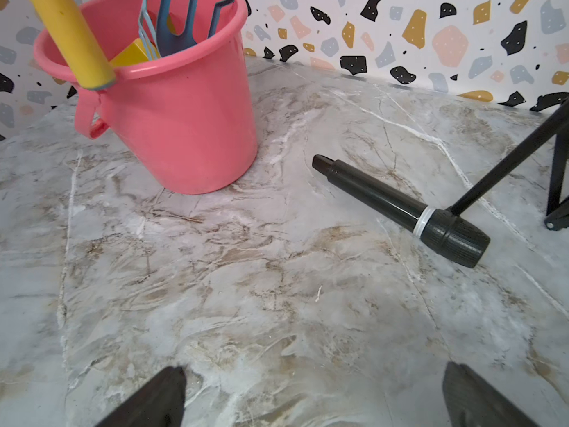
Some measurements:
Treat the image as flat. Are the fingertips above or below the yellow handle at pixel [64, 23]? Below
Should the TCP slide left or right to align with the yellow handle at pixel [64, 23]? Left
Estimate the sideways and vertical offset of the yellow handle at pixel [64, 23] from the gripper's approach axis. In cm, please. Left: 17.6 centimeters, up: 11.8 centimeters
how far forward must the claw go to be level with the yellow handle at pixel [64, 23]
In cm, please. 16.3 centimeters
